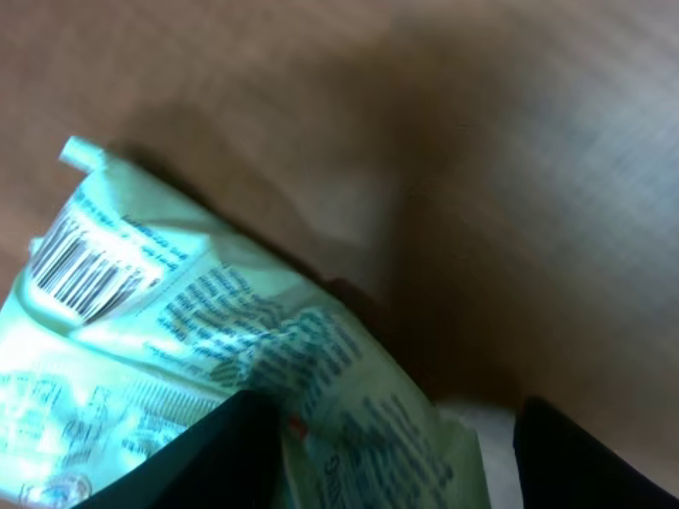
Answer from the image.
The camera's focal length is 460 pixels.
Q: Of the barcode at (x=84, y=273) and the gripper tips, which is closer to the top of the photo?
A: The barcode at (x=84, y=273) is nearer the top of the photo than the gripper tips.
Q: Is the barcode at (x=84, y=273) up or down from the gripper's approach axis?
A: In the tool frame, the vertical direction toward the barcode at (x=84, y=273) is up.
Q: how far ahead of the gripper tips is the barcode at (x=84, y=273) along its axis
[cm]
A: 1.2 centimeters or so.
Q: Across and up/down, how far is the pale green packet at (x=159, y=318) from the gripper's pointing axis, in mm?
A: Move the gripper 46 millimeters left and 20 millimeters up.
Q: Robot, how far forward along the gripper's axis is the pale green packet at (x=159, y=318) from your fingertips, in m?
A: Roughly 0.006 meters ahead of the tips.
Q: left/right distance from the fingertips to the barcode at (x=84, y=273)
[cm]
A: 6.3 centimeters left or so.
